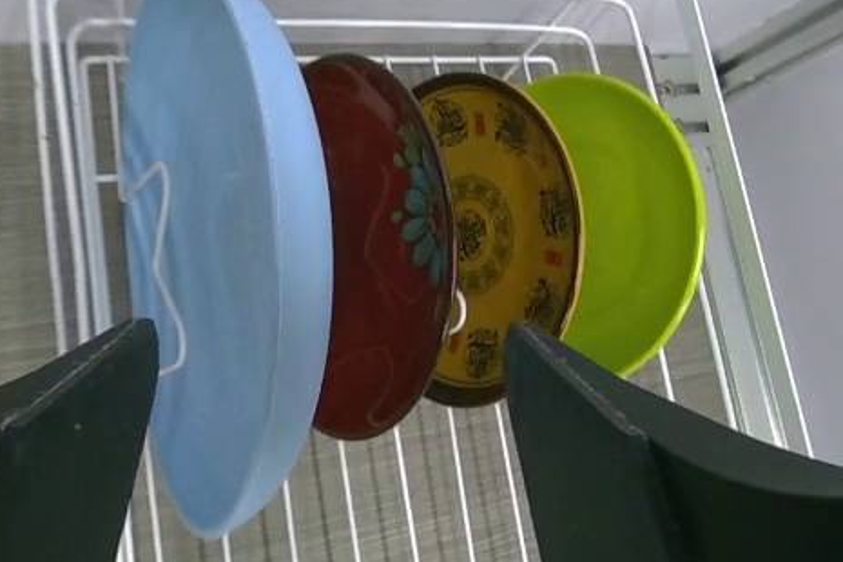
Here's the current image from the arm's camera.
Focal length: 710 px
Q1. Looking at this photo, what's the depth of the yellow patterned plate seen at x=506, y=162 in inches?
A1. 12.2 inches.

Q2. Along the approach vector, what's the offset from the TCP to the lime-green plate seen at x=644, y=207 in inches?
A2. 5.1 inches.

Q3. Estimate the distance from the camera to the light-blue plate seen at x=220, y=113. Use inches.
A3. 9.6 inches.

Q4. Which way is the lime-green plate seen at x=644, y=207, left or right of the gripper jaws?
A4. Right.

